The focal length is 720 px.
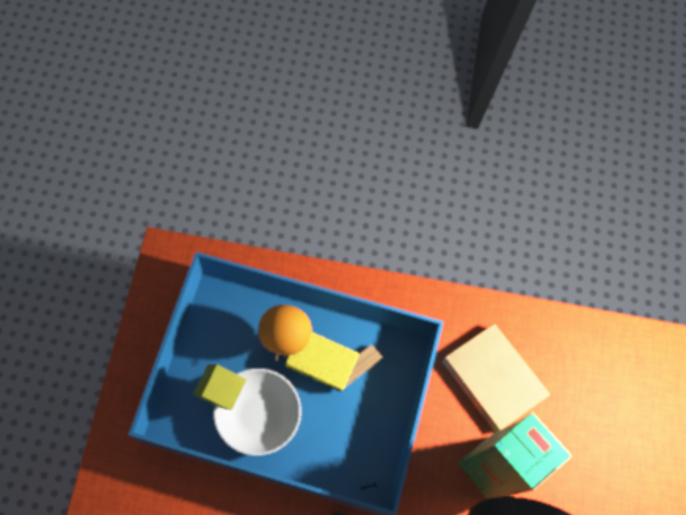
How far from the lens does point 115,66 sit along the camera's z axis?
2.35 meters

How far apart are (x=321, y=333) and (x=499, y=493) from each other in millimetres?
366

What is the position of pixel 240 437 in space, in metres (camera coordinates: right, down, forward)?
(-0.157, 0.277, 1.075)

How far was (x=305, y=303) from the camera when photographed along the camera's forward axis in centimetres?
117.7

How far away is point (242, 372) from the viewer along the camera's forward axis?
1086 mm

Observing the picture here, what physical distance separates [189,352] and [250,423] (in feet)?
0.50

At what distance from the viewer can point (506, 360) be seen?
1.14 meters

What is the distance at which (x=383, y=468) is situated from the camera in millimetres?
1083

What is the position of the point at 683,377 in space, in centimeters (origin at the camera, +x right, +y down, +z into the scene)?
(54.7, 19.6, 117.9)

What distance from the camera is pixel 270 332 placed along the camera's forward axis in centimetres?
104.1

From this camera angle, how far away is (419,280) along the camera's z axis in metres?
1.21

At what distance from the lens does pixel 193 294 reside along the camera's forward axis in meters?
1.16

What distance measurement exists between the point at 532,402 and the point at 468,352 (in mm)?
124
